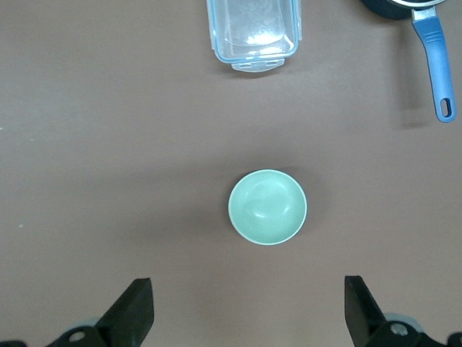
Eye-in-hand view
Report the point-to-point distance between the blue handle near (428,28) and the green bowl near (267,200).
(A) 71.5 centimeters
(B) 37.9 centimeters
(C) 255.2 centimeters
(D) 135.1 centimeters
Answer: B
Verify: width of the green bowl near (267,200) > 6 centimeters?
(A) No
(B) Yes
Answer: B
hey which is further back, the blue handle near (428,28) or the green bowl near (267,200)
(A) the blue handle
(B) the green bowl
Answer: B
